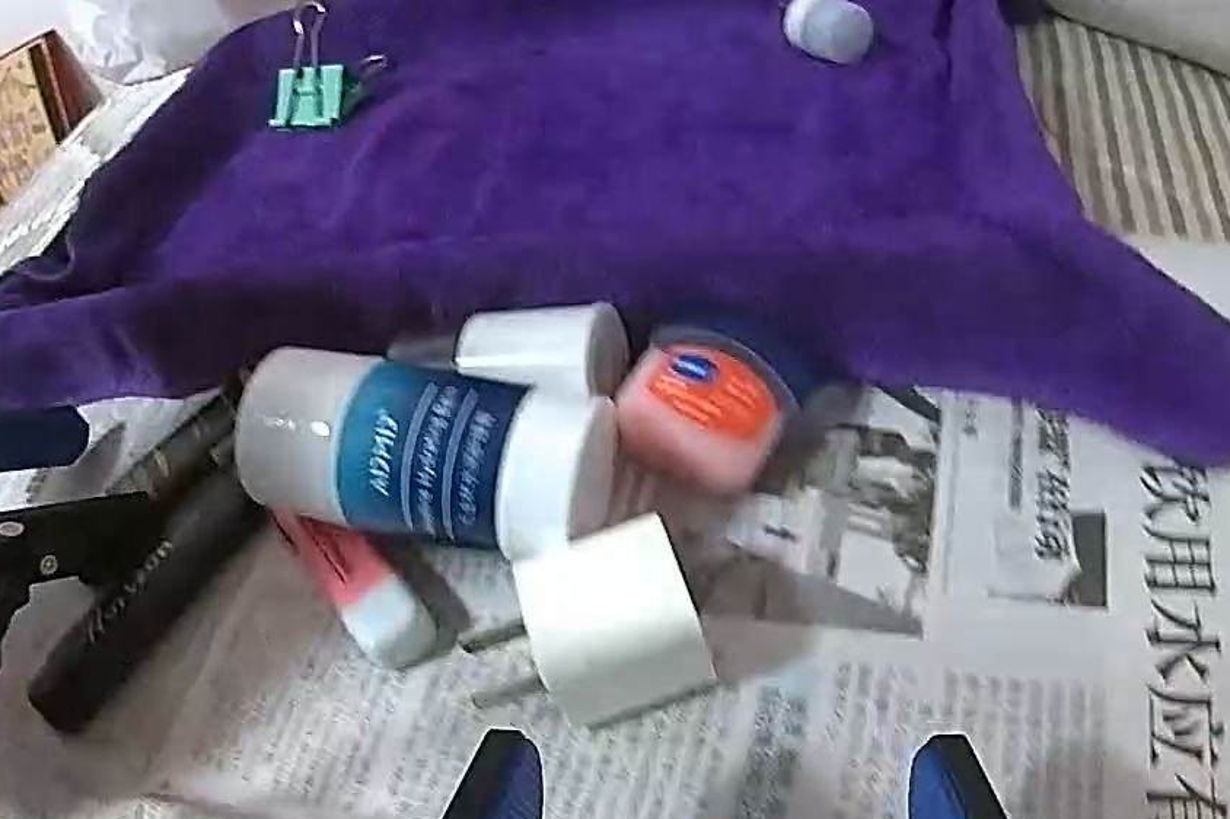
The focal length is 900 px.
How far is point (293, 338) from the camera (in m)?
0.21
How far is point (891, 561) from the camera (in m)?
0.17
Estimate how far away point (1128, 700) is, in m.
0.15
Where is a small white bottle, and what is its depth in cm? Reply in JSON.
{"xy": [372, 445], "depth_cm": 16.1}
